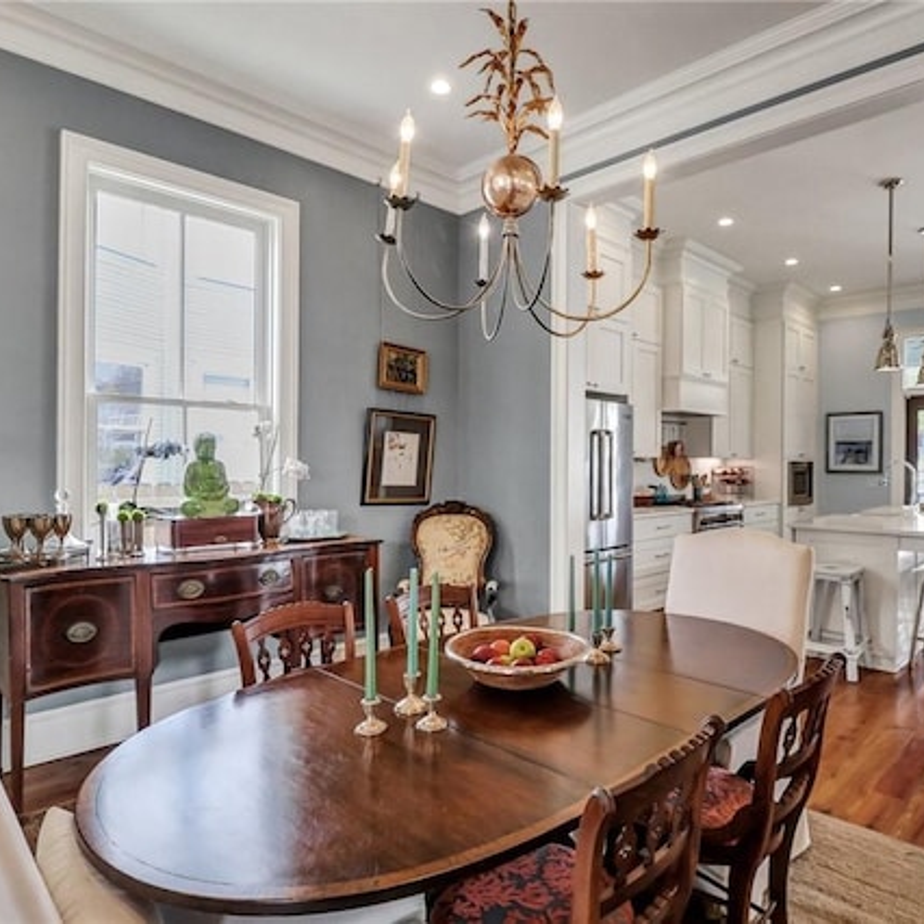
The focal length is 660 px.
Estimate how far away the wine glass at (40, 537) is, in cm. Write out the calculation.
Opposite edges: (41, 513), (36, 560)
Real span: about 17.2 cm
Span in the image = sqrt((41 - 36)^2 + (560 - 513)^2) = 47 px
Distance from the camera = focal length * real span / span in the image = 660 * 17.2 / 47 = 241.5 cm
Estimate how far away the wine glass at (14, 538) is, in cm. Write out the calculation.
Opposite edges: (14, 513), (14, 557)
Real span: about 15.9 cm
Span in the image = 557 - 513 = 44 px
Distance from the camera = focal length * real span / span in the image = 660 * 15.9 / 44 = 238.5 cm
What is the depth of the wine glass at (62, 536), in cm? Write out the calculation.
Opposite edges: (63, 512), (62, 555)
Real span: about 15.7 cm
Span in the image = sqrt((63 - 62)^2 + (555 - 512)^2) = 43 px
Distance from the camera = focal length * real span / span in the image = 660 * 15.7 / 43 = 241.0 cm
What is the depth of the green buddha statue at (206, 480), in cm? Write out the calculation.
Opposite edges: (209, 433), (209, 516)
Real span: about 36.6 cm
Span in the image = 516 - 433 = 83 px
Distance from the camera = focal length * real span / span in the image = 660 * 36.6 / 83 = 291.0 cm
